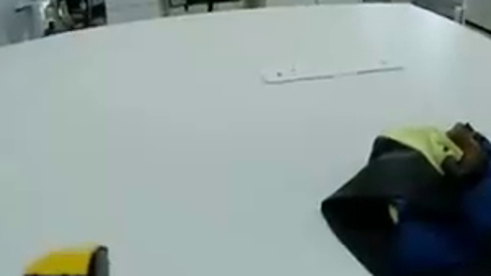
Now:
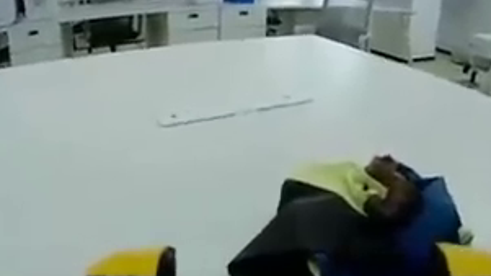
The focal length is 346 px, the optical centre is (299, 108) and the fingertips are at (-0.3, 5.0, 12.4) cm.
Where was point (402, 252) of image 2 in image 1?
[467, 208]
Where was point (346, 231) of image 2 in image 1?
[424, 185]
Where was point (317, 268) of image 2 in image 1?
[395, 211]
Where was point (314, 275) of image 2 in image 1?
[392, 217]
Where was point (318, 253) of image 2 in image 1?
[398, 199]
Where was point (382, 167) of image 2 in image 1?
[461, 133]
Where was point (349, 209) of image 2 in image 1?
[429, 167]
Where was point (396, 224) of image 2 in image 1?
[465, 184]
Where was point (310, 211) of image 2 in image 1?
[396, 165]
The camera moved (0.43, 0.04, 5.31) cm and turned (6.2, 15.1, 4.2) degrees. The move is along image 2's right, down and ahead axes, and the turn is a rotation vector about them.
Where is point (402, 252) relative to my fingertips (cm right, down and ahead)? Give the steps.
In image 1: (467, 208)
Lens distortion: too large to triangulate
Depth ≈ 25.0 cm
Right of the camera ≈ 8.2 cm
Down from the camera ≈ 11.4 cm
Offset = (right, down, depth) - fingertips = (8.2, 11.4, 25.0) - (-0.3, 5.0, 12.4) = (8.5, 6.4, 12.6) cm
Would the fingertips close on that exact spot? no
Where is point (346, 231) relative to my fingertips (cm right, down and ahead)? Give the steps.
In image 1: (424, 185)
Lens distortion: too large to triangulate
Depth ≈ 27.4 cm
Right of the camera ≈ 3.9 cm
Down from the camera ≈ 10.2 cm
Offset = (right, down, depth) - fingertips = (3.9, 10.2, 27.4) - (-0.3, 5.0, 12.4) = (4.2, 5.2, 15.0) cm
Would the fingertips close on that exact spot? no
